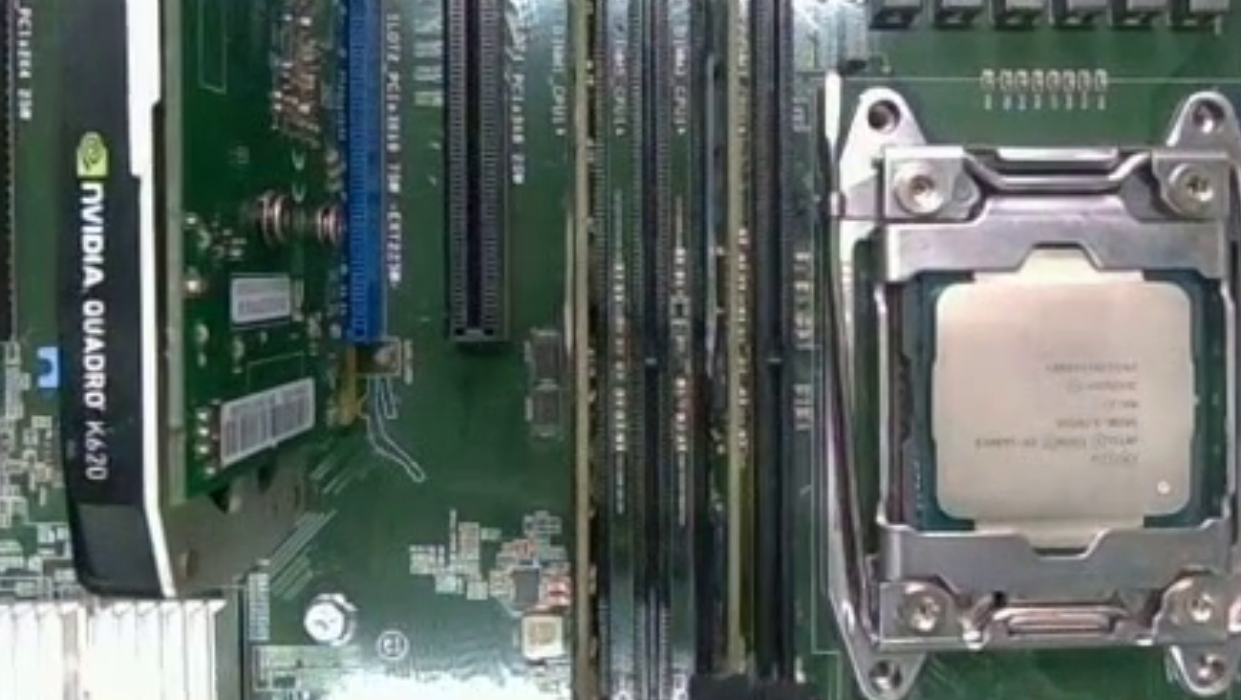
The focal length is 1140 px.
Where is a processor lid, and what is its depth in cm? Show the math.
Pixel: (1067, 405)
Opposite edges: (1064, 253), (1064, 543)
Apparent size = 543 - 253 = 290 px
True size ≈ 4.8 cm
Depth = focal length * true size / apparent size = 1140 * 4.8 / 290 = 18.9 cm
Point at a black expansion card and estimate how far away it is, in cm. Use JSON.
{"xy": [107, 162], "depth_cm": 11.8}
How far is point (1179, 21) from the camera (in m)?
0.193
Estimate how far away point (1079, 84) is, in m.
0.192
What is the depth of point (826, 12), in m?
0.190
